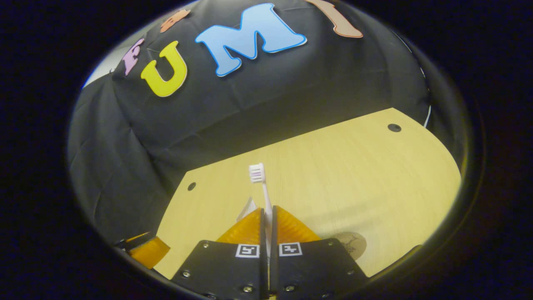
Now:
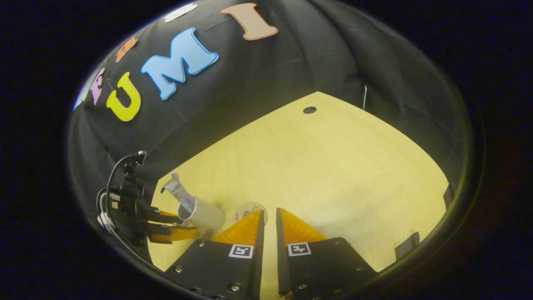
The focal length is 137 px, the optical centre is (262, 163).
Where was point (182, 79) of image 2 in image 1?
[253, 55]
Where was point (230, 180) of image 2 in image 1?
[311, 198]
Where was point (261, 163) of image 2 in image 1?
[358, 181]
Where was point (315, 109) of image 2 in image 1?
[399, 128]
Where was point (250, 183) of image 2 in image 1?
[346, 208]
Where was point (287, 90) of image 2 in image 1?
[369, 99]
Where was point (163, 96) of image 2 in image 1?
[220, 73]
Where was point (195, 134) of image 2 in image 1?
[252, 126]
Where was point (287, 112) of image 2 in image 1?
[369, 124]
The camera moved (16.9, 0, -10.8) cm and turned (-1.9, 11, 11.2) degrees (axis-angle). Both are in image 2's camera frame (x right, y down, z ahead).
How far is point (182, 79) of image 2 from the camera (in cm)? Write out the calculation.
In image 1: (253, 55)
Lens distortion: too large to triangulate
Estimated depth ≈ 41.1 cm
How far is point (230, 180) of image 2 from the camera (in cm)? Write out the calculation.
In image 1: (311, 198)
Lens distortion: too large to triangulate
Estimated depth ≈ 41.4 cm
